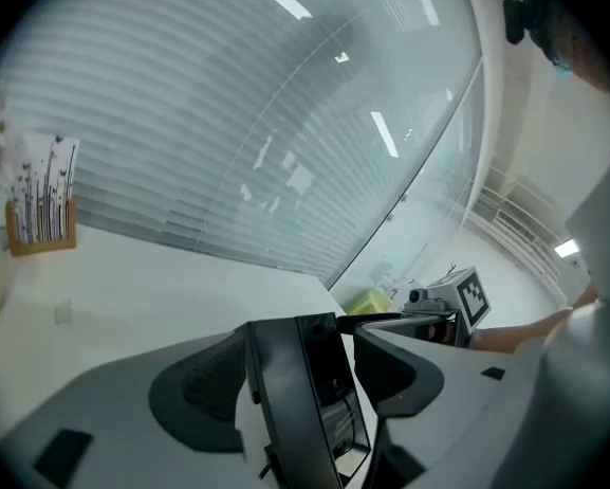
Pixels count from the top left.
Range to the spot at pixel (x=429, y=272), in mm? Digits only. 1951
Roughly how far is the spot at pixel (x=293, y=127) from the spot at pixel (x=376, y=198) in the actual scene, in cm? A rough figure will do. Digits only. 35
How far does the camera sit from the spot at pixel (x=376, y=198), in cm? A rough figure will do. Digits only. 50
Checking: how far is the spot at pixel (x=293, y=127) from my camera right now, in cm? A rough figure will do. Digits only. 26
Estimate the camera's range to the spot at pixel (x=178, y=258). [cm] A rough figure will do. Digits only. 23
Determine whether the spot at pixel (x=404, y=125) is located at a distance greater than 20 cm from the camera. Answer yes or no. yes
